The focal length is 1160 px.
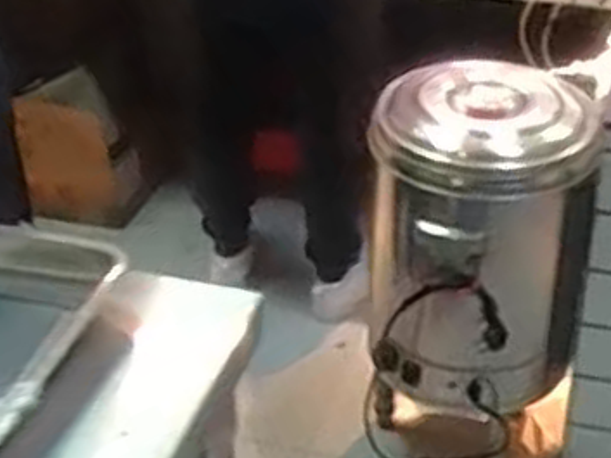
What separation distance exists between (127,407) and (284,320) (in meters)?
1.399

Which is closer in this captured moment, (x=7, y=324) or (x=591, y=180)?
(x=7, y=324)

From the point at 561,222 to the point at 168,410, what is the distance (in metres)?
0.790

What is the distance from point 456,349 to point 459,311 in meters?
0.075

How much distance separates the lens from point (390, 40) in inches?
86.62

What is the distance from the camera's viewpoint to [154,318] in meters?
1.108

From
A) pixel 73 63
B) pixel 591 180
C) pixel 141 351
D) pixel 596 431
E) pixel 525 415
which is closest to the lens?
pixel 141 351

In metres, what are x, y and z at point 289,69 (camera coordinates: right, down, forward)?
(-0.031, -0.319, 2.326)

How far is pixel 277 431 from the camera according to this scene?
2.080 metres

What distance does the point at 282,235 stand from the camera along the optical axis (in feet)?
8.201

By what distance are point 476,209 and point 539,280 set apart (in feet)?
0.487

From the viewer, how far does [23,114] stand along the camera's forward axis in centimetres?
253.8

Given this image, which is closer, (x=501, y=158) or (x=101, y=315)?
(x=101, y=315)

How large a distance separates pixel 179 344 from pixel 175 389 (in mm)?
62

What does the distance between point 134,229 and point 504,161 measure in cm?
116.1

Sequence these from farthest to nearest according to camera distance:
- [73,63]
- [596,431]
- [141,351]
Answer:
[73,63]
[596,431]
[141,351]

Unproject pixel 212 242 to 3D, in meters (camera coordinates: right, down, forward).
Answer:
(-0.200, 0.029, 2.490)

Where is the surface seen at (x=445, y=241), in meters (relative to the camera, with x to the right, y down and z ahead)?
(0.199, 0.017, 1.651)

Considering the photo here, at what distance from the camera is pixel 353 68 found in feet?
7.440

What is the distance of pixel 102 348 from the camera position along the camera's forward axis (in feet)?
3.536

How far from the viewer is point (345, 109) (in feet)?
7.652

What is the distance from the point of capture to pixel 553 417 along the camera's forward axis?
2078 mm

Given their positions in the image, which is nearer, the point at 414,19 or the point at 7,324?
the point at 7,324
